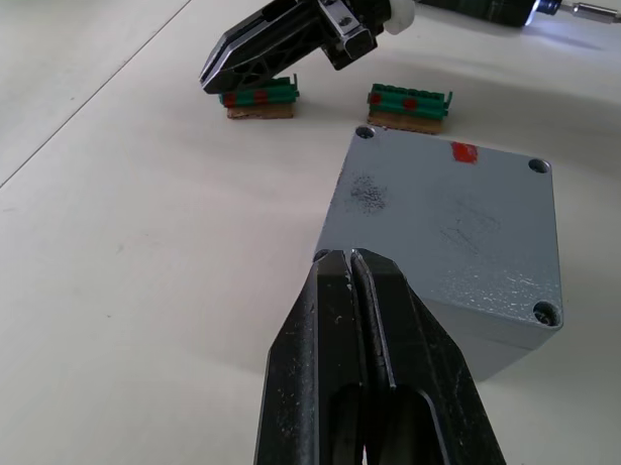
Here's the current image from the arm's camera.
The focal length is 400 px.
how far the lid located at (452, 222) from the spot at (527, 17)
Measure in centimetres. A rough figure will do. 25 centimetres
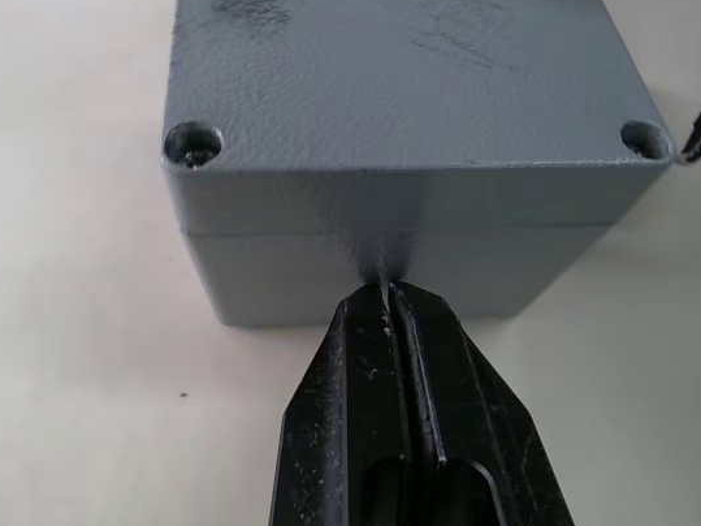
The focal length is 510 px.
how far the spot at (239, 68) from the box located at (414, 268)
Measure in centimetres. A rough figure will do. 4 centimetres
